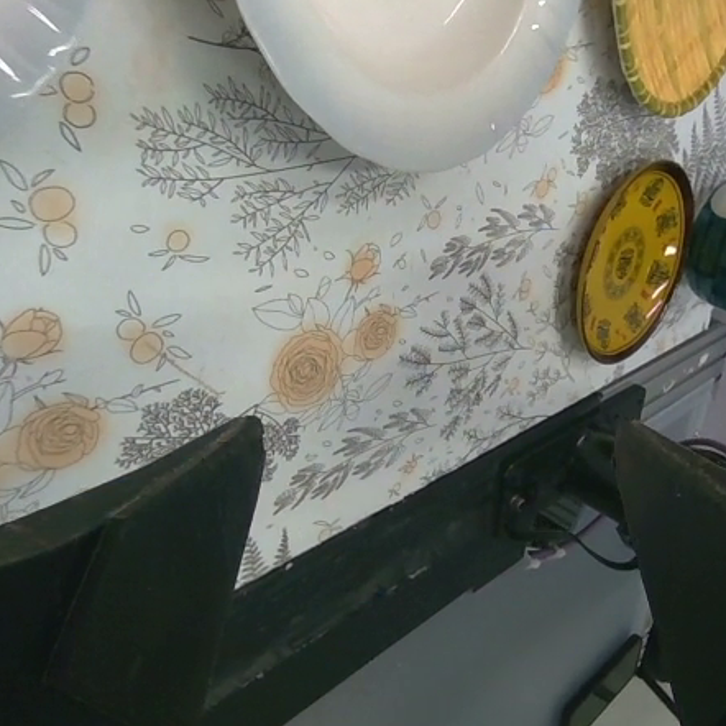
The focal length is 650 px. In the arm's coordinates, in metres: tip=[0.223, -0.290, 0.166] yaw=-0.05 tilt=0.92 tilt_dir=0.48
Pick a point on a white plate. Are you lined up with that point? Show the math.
White plate: pixel (418, 56)
Where the gripper would land if lowered straight down: (149, 290)
Error right in the image ≈ 0.117 m
Error up in the image ≈ 0.076 m
Image right, in the arm's axes = (cos(yaw), sin(yaw)) = (cos(-0.05), sin(-0.05)) = (0.999, -0.050)
Image up, in the arm's axes = (-sin(yaw), cos(yaw)) = (0.050, 0.999)
Move = error right × image right + error up × image up = 0.117 × (0.999, -0.050) + 0.076 × (0.050, 0.999) = (0.121, 0.070) m
New position = tip + move = (0.223, -0.290) + (0.121, 0.070) = (0.344, -0.220) m
Distance to move = √(0.121² + 0.070²) = 0.140 m
Lined up (within 0.02 m)? 0.140 ≥ 0.02, so no
